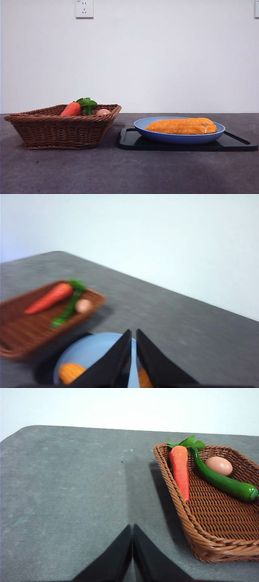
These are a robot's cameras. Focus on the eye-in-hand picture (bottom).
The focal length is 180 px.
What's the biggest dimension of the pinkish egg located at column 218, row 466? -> ~5.7 centimeters
